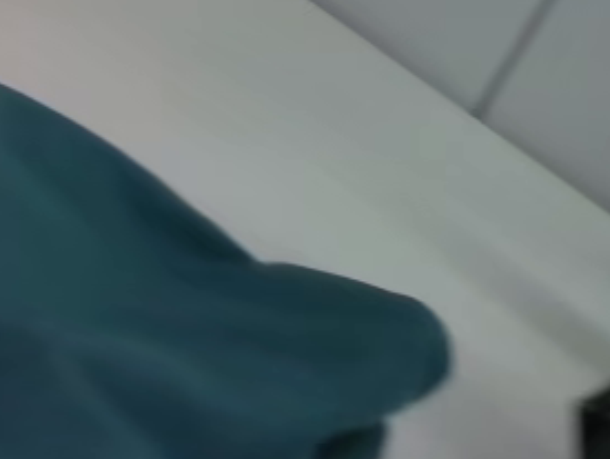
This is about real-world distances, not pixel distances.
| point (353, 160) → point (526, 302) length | 12.2 centimeters. |
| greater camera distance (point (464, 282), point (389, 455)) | Point (464, 282). |
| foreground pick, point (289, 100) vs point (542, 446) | Point (542, 446). |
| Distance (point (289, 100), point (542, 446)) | 28.5 centimeters. |
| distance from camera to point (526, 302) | 66.9 centimeters. |
